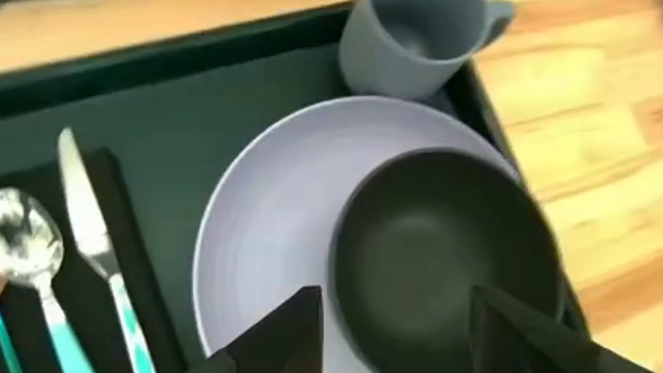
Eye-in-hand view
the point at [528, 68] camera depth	45.5 cm.
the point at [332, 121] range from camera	35.5 cm.
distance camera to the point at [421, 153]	30.6 cm.
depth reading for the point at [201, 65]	37.9 cm.
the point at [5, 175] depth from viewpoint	32.6 cm.
